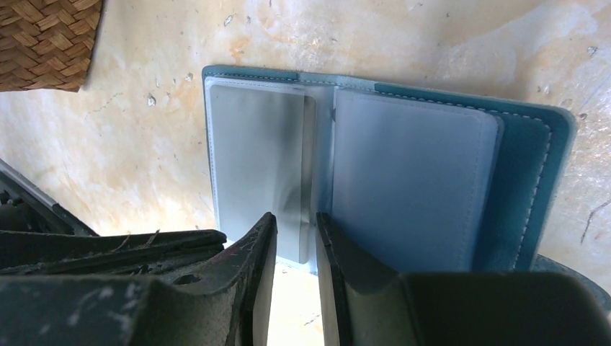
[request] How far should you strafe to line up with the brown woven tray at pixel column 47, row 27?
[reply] 14.7 cm left.
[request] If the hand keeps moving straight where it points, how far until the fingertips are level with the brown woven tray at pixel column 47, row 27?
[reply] 10.3 cm.
